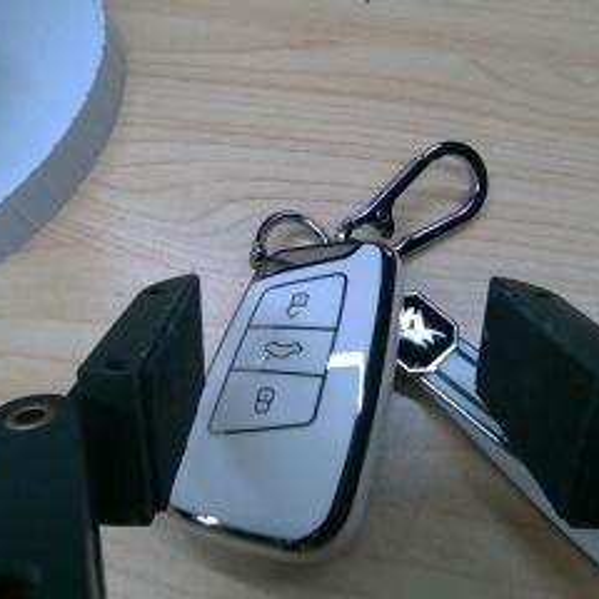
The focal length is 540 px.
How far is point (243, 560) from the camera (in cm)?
11.2
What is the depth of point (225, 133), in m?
0.165
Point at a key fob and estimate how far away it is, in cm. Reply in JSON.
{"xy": [278, 462], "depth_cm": 10.0}
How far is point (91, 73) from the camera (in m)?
0.161
